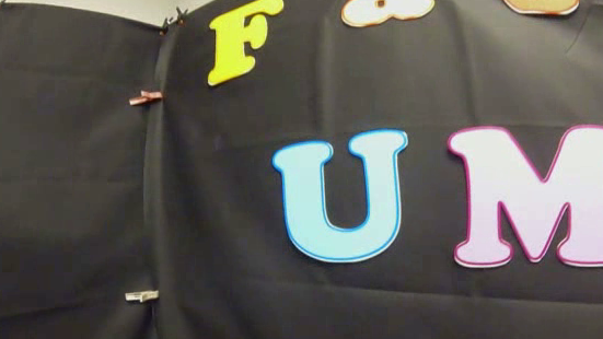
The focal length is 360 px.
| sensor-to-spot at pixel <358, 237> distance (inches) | 29.7 |
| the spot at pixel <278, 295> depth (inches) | 32.6 |
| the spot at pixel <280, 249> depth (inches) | 33.5 |
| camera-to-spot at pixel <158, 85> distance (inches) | 47.3 |
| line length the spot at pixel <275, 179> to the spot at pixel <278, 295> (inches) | 13.0 |
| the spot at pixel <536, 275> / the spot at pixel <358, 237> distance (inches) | 15.2 |
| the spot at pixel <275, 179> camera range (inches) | 35.2 |
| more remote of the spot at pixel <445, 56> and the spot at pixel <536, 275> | spot at pixel <445, 56> |
